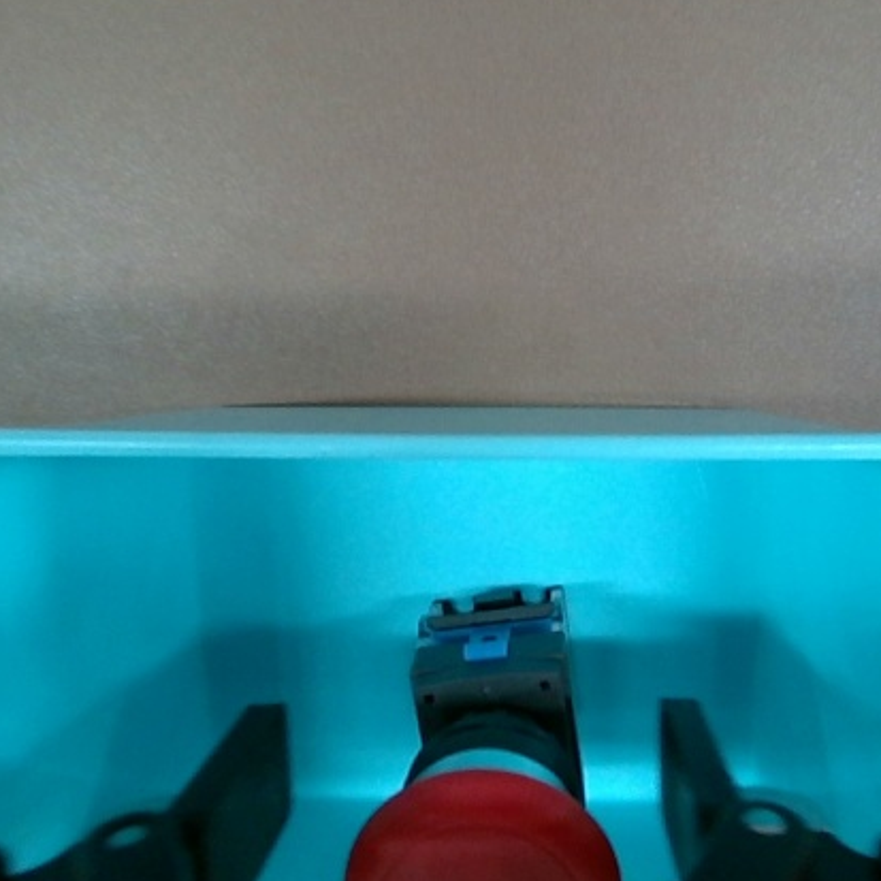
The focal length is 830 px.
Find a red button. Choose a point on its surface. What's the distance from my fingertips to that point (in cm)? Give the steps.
Where the fingertips would meet: at (475, 735), depth ≈ 16.4 cm
Red button: at (474, 845), depth ≈ 10.6 cm
Ahead = object depth − fingertip depth = 10.6 − 16.4 = -5.8 cm
Right of the fingertips ≈ 0.4 cm
Down from the fingertips ≈ -0.8 cm
Total distance = √(ahead² + right² + down²) = √((-5.8)² + 0.4² + (-0.8)²) = 5.9 cm
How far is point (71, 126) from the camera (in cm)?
17.0
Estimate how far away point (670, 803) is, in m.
0.139
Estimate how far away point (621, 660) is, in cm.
18.6
